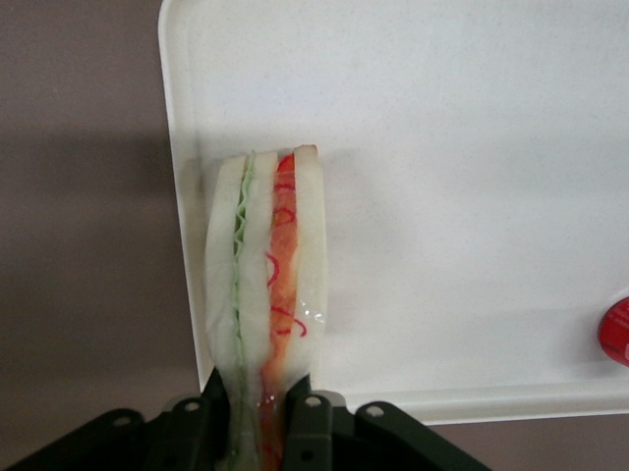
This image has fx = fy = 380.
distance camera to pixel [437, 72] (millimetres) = 196
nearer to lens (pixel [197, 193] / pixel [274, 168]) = pixel [274, 168]
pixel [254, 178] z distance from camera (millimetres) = 171
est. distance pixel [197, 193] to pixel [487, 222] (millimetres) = 168
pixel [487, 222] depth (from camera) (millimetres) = 224
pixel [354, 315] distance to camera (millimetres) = 238
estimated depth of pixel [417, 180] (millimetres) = 213
